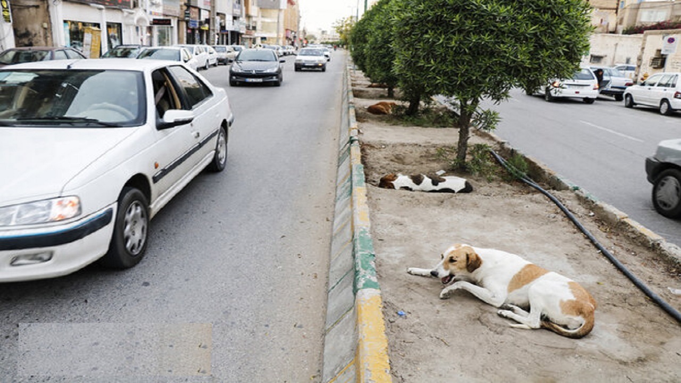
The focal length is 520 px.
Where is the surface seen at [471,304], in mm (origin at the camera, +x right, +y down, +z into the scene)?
(943, 816, 3768)

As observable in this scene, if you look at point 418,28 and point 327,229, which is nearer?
point 327,229

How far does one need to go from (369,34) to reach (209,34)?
140ft

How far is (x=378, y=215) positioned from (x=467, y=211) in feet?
3.54

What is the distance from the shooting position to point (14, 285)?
3.92 metres

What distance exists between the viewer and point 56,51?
15570 millimetres

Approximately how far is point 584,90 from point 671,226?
18.2 metres

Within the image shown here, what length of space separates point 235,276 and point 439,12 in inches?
172

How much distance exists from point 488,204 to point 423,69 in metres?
2.08

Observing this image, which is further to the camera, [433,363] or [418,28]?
[418,28]

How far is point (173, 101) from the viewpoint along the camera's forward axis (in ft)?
18.5

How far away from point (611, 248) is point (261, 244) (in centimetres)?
336

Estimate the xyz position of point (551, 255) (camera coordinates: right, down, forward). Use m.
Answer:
(1.92, 0.58, 4.74)

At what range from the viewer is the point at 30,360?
3098 millimetres

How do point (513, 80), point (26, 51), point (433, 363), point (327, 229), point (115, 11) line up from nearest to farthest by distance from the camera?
point (433, 363)
point (327, 229)
point (513, 80)
point (26, 51)
point (115, 11)

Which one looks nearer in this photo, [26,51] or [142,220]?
[142,220]

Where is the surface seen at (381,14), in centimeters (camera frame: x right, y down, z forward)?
(125, -536, 1578)

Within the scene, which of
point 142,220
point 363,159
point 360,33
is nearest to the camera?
point 142,220

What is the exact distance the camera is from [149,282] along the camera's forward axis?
4.13m

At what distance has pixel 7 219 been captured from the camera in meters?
3.33

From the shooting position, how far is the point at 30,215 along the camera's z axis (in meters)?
3.39

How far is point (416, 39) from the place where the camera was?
703cm

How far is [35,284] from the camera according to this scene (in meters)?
3.98
